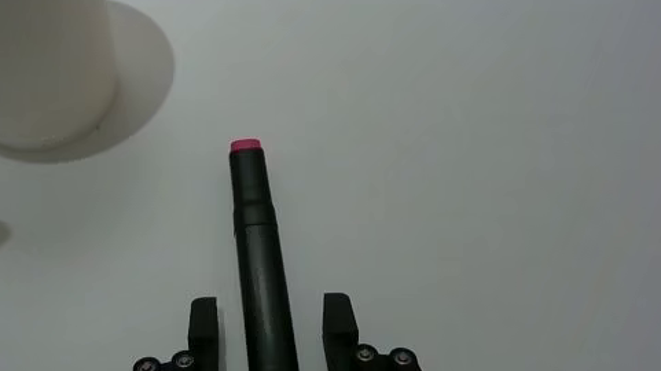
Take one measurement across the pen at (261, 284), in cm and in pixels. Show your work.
Physical size ~ 1.5 cm
Endpoints: (241, 286), (285, 282)
Size in pixels = sqrt((285 - 241)**2 + (286 - 282)**2) = 44 px
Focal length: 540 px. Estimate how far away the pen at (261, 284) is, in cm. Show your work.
Distance from the camera = focal length * physical size / size in pixels = 540 * 1.5 / 44 = 18.4 cm
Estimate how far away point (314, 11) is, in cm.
26.0
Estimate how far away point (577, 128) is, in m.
0.235
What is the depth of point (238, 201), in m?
0.194
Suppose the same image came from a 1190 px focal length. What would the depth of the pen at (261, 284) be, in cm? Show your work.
Distance from the camera = focal length * physical size / size in pixels = 1190 * 1.5 / 44 = 40.6 cm
